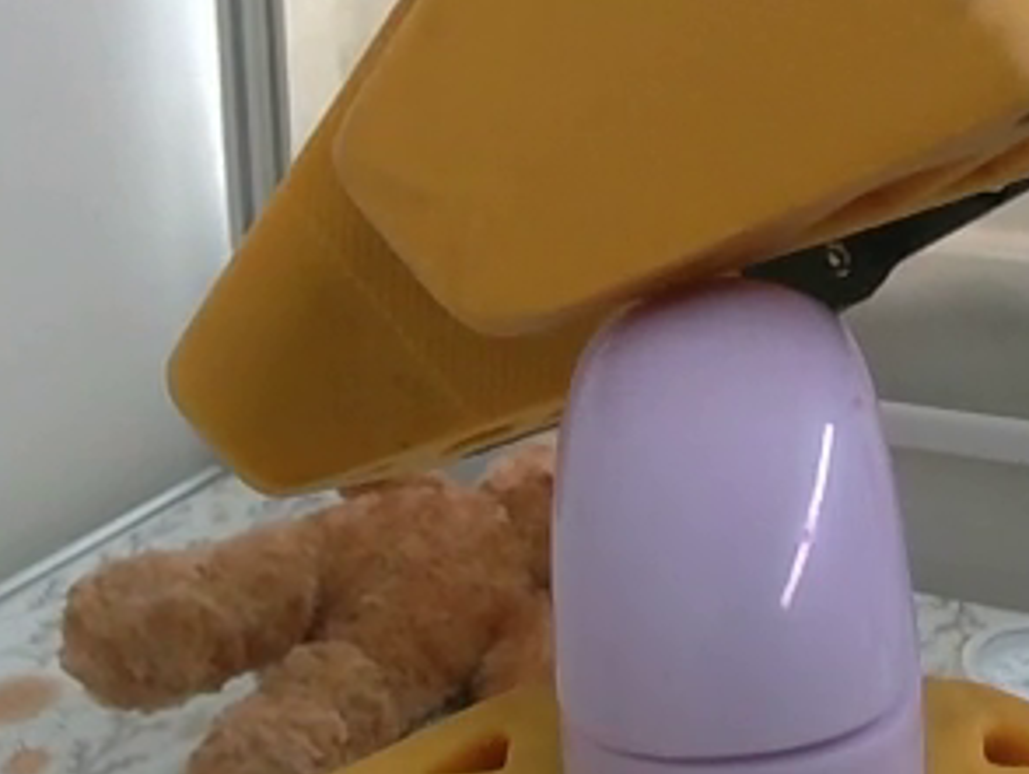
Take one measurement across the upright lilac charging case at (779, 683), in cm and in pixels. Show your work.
Physical span: about 1.9 cm
Edge pixels: (559, 705), (922, 670)
Span in the image = sqrt((922 - 559)^2 + (705 - 670)^2) = 365 px
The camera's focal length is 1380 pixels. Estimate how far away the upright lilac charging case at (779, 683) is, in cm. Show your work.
Depth = focal length * physical span / span in the image = 1380 * 1.9 / 365 = 7.2 cm
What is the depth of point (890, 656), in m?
0.072
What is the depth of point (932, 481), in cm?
85.2
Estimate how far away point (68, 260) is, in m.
0.805
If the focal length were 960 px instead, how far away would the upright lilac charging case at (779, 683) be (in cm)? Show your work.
Depth = focal length * physical span / span in the image = 960 * 1.9 / 365 = 5.0 cm
